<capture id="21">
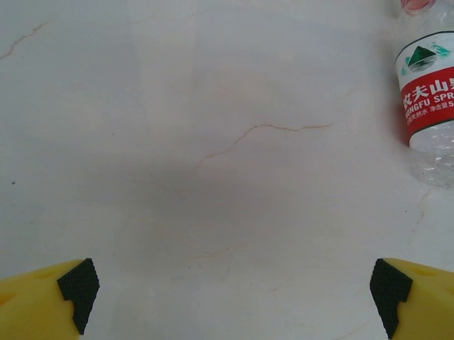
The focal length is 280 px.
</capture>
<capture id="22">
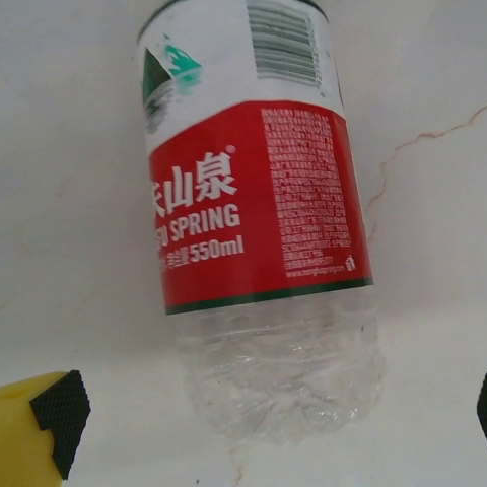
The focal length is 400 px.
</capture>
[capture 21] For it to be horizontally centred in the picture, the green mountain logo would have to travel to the left.
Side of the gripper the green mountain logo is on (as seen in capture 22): left
